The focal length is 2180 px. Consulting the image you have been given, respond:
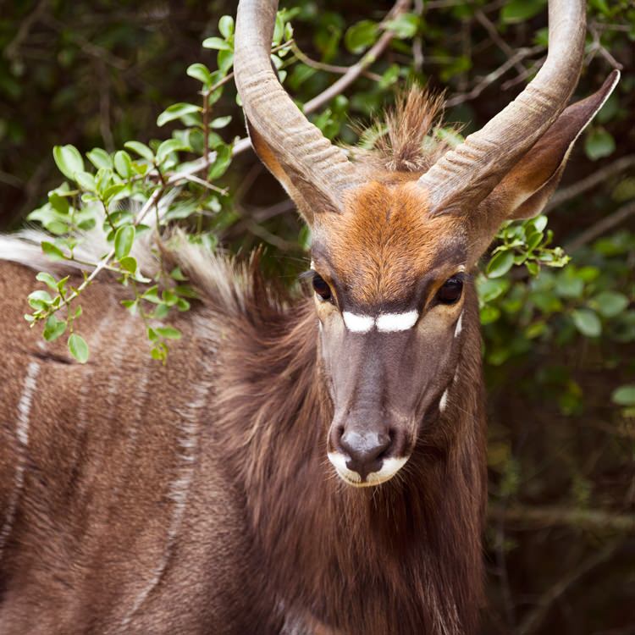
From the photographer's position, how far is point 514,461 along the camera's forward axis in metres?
12.9

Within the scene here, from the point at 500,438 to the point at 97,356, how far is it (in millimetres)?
6245

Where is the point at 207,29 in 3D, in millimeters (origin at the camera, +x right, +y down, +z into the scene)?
(-658, -1731, 13062)

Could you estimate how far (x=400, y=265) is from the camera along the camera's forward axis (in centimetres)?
671

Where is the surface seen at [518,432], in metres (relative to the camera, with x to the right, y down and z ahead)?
(1.34, 0.76, 14.46)

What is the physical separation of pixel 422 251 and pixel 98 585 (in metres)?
2.16

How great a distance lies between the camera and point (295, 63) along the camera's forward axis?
40.9ft

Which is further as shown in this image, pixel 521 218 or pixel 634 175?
pixel 634 175

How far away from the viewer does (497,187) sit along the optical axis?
7.47 m

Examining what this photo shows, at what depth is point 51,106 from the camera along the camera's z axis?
46.5ft

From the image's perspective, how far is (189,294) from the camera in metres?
8.91

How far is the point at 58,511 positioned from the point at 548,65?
8.99ft

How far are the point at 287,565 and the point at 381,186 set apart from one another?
5.32 feet

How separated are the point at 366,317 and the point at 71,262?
2.65 meters

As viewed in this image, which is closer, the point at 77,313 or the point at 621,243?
the point at 77,313

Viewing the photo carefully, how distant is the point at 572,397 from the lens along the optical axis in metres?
11.3

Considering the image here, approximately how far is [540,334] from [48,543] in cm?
355

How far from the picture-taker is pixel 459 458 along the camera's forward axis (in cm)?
779

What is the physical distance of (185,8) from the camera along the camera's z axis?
13445 millimetres

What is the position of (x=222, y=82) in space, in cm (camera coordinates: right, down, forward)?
(-37, -91, 845)

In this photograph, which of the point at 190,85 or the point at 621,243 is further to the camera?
the point at 190,85

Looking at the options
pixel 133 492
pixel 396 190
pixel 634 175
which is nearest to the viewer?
pixel 396 190

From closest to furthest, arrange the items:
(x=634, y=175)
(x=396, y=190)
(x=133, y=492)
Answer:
(x=396, y=190)
(x=133, y=492)
(x=634, y=175)
